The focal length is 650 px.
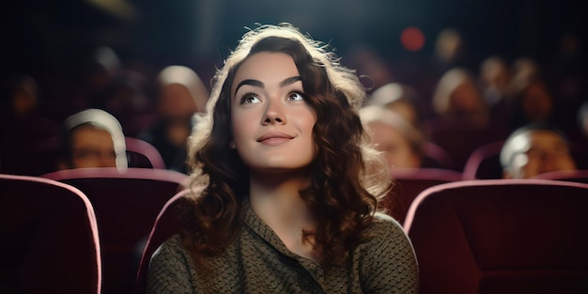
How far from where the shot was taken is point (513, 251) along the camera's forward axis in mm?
1151

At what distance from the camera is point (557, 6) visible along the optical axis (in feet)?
17.0

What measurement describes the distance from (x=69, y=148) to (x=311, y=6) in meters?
8.48

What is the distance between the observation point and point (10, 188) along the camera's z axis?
45.4 inches

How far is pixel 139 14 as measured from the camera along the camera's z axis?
955 cm

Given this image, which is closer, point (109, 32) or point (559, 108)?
point (559, 108)

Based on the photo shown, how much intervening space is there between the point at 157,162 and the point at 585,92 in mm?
4181

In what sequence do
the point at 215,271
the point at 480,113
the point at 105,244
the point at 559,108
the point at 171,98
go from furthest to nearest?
the point at 559,108, the point at 480,113, the point at 171,98, the point at 105,244, the point at 215,271

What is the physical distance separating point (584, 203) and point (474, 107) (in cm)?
305

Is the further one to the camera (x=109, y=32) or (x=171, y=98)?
(x=109, y=32)

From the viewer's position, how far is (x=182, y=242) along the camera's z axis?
1125 mm

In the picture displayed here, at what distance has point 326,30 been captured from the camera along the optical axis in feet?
34.5

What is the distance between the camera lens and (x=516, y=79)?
490 cm

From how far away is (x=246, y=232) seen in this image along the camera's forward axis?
45.5 inches

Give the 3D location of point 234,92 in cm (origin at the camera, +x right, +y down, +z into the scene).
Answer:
(-11, -10, 120)

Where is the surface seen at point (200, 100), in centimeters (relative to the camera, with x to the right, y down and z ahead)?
(-48, -23, 333)

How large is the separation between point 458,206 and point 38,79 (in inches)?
268

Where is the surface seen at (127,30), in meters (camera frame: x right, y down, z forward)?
(-2.42, -1.69, 9.48)

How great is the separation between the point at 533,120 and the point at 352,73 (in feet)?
6.63

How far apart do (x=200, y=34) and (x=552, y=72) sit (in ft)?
16.2

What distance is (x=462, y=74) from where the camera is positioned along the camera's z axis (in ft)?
14.4

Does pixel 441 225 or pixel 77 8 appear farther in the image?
pixel 77 8

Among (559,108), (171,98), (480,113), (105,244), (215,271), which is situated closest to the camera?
(215,271)
